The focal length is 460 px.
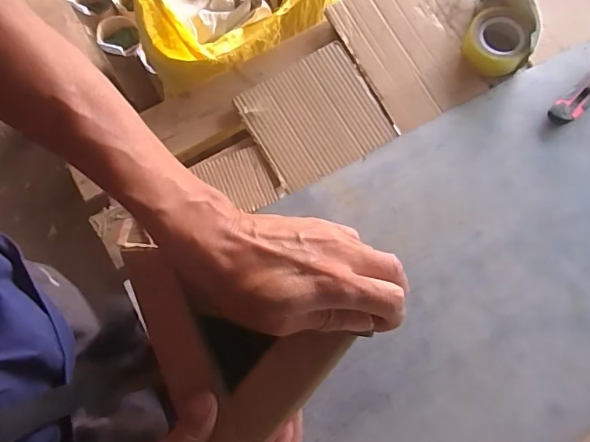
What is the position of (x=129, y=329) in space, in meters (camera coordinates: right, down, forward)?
(-0.411, 0.270, 1.132)

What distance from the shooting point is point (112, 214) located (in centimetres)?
70.1

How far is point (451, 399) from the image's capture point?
0.679m

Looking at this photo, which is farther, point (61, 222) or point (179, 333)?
point (61, 222)

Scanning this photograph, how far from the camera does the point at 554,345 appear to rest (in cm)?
69.1

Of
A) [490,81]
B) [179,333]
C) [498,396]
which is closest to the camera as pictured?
[179,333]

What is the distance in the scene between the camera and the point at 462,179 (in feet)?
2.376

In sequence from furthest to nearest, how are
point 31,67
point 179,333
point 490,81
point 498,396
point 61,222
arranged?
point 61,222 → point 490,81 → point 498,396 → point 179,333 → point 31,67

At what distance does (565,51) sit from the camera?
775 millimetres

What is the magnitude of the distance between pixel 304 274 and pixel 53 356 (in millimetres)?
327

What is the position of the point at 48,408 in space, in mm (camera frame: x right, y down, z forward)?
(-244, 186, 447)

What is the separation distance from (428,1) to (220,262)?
0.684 meters

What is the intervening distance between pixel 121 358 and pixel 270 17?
91.7 cm

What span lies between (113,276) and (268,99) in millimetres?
857

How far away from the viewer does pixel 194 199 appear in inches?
11.77

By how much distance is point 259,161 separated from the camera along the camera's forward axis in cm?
72.8

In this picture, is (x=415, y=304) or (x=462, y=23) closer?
(x=415, y=304)

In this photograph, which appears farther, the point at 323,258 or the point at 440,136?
the point at 440,136

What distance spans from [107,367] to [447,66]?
3.451ft

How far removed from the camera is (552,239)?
71.5cm

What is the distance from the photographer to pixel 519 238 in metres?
0.716

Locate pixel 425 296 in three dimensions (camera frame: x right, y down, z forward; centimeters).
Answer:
(19.3, 11.2, 69.5)

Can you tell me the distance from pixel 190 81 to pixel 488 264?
2.022 feet
